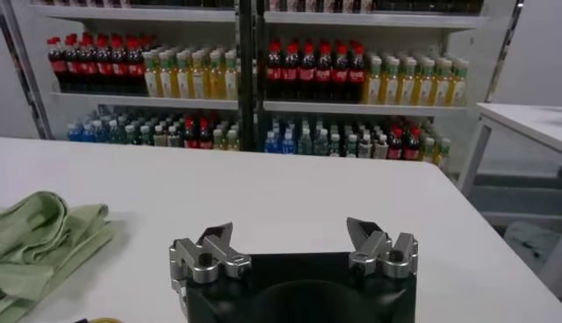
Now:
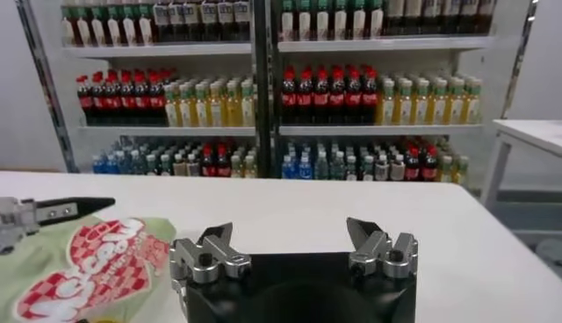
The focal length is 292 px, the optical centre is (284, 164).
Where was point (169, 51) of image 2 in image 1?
[147, 15]
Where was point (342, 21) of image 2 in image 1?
out of view
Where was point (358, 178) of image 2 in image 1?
[341, 157]
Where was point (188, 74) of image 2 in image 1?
[169, 41]
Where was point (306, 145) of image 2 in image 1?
[290, 121]
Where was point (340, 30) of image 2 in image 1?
[329, 2]
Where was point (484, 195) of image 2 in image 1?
[462, 178]
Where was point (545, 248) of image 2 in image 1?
[514, 230]
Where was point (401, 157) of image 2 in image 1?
[385, 137]
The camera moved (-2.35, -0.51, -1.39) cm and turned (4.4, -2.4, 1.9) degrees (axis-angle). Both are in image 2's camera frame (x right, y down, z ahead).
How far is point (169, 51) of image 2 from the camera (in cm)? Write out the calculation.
Match in image 1: (147, 15)
Lens distortion: small
Corrected for the turn = (147, 15) rotated by (-4.4, 2.4, -1.9) degrees = (162, 49)
Shift in x = 162 - 169 = -7 px, too small to triangulate
Depth ≈ 125.7 cm
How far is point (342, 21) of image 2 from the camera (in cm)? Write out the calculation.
Match in image 1: out of view, so can't triangulate
Depth ≈ 120.1 cm
